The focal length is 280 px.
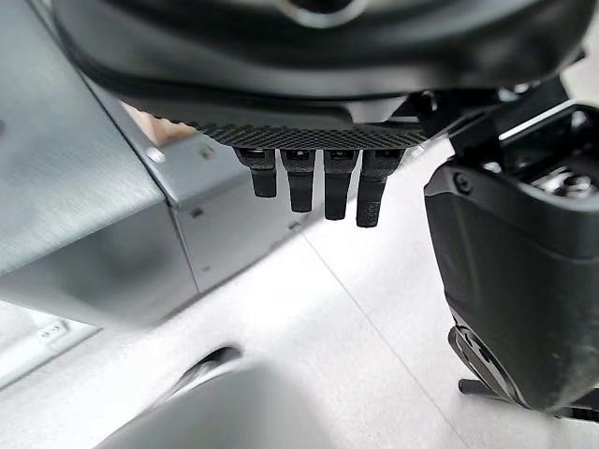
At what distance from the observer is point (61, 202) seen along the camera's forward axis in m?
0.175

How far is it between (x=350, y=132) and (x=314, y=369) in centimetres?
55.6

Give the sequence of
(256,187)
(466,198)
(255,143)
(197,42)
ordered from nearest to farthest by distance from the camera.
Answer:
(197,42) → (466,198) → (255,143) → (256,187)

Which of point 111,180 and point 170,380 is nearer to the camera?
point 111,180

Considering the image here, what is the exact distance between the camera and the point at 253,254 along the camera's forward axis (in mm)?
522

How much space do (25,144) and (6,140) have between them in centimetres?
1.2

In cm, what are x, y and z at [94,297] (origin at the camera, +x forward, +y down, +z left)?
(27.5, 6.2, 21.4)

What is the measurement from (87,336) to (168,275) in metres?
0.266

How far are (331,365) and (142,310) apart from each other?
35.8 centimetres

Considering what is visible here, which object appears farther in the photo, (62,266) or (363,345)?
(363,345)

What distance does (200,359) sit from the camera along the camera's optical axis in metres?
0.508

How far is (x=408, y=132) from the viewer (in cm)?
7.6

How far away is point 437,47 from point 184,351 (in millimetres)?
577

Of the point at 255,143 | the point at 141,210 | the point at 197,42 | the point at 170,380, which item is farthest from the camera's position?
the point at 170,380

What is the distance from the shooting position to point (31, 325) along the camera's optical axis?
17.67 inches

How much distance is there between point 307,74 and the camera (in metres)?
0.048

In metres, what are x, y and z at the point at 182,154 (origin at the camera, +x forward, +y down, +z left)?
(0.216, -0.061, 0.099)

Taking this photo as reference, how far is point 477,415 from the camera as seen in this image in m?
0.602

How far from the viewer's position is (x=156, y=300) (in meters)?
0.398

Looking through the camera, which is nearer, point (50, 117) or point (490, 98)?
point (490, 98)

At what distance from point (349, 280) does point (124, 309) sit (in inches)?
16.97

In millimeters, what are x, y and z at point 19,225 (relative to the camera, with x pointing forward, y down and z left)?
(163, -5, 172)

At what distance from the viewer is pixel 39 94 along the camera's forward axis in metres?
0.196
